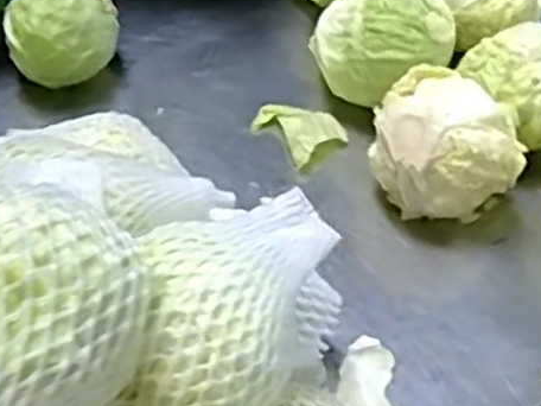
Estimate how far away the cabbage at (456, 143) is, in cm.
74.5
